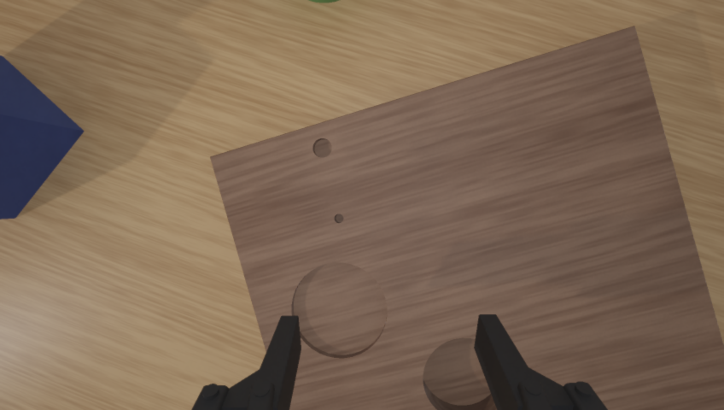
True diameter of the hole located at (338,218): 5mm
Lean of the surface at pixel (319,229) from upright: 90°
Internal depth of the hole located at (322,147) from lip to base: 4mm
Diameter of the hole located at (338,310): 48mm
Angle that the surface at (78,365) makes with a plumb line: 90°
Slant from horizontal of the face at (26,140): 90°
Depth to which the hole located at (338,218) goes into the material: 5mm
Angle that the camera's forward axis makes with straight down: 5°
